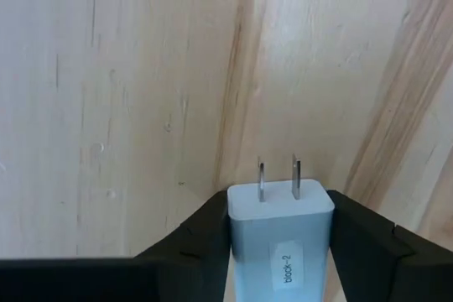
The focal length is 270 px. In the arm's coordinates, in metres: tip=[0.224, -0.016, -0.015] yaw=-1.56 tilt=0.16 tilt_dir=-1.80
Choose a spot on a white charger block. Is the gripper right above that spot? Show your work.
White charger block: at (281, 226)
Spot straight below the gripper: (281, 200)
Error right in the picture ~ -0.006 m
Error up in the picture ~ 0.006 m (measured parallel to the ground, though from here the point appears below the landing spot)
Picture right, in the arm's axes = (cos(yaw), sin(yaw)) = (cos(-1.56), sin(-1.56)) = (0.011, -1.000)
Picture up, in the arm's axes = (-sin(yaw), cos(yaw)) = (1.000, 0.011)
Move = error right * picture right + error up * picture up = -0.006 * (0.011, -1.000) + 0.006 * (1.000, 0.011) = (0.006, 0.006) m
Goal = tip + move = (0.224, -0.016) + (0.006, 0.006) = (0.230, -0.010) m
Length of the move = sqrt(0.006**2 + 0.006**2) = 0.008 m
Lined up (within 0.02 m)? 0.008 < 0.02, so yes
